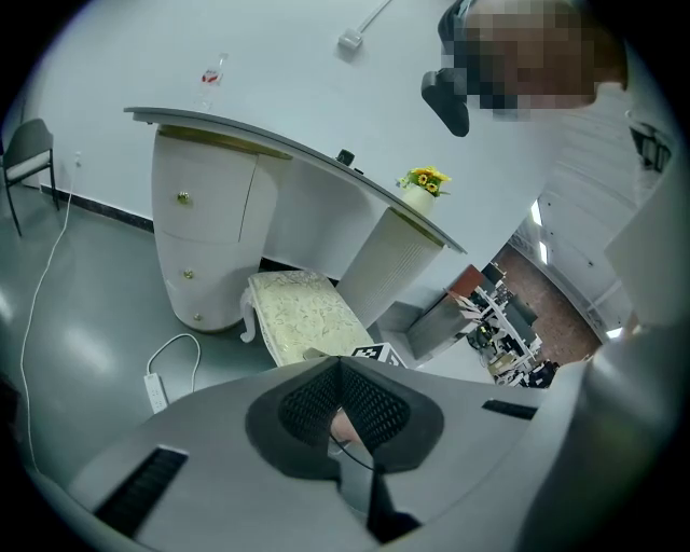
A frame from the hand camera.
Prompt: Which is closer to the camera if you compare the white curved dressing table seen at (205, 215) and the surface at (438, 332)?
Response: the white curved dressing table seen at (205, 215)

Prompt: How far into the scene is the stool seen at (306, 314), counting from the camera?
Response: 41.0 cm

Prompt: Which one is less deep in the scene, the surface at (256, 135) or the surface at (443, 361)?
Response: the surface at (256, 135)

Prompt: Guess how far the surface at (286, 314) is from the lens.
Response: 38.8 cm

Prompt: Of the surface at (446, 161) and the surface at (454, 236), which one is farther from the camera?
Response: the surface at (454, 236)

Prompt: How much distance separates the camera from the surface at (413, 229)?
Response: 51.9 cm

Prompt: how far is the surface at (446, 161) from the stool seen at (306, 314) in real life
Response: 108.0 cm

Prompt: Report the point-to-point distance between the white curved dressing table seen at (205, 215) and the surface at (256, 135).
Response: 21.0 cm

